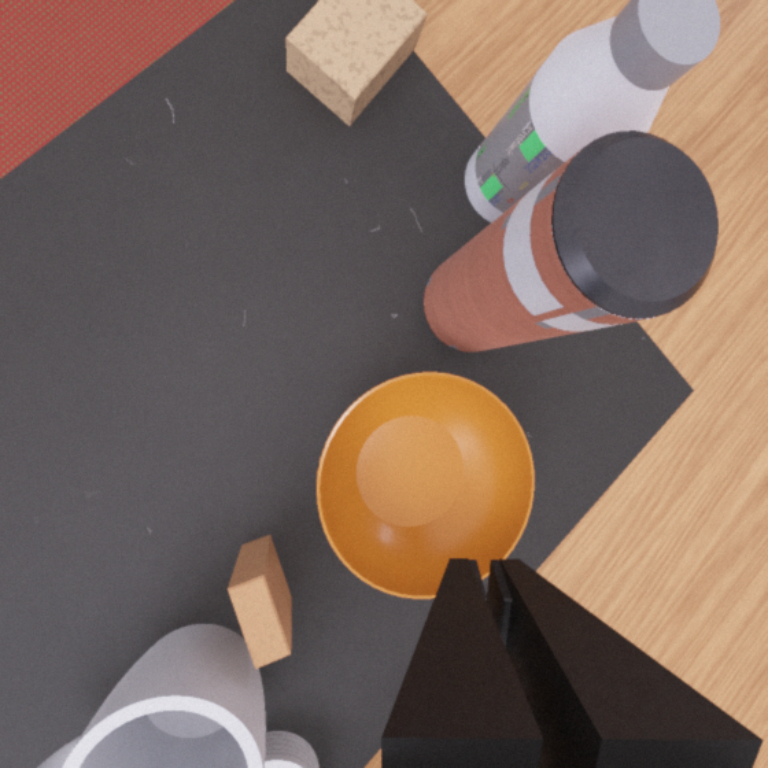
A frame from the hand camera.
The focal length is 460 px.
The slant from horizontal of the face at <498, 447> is 57 deg.
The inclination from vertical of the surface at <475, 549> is 26 deg.
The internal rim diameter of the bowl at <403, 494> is 10 cm.
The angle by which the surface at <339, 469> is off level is 45 deg.
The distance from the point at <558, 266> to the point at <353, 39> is 17 cm.
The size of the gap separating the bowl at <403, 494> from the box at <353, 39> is 14 cm.
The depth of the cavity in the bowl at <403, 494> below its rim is 4 cm.
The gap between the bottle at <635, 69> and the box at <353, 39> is 6 cm.
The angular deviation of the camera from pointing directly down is 11 deg.
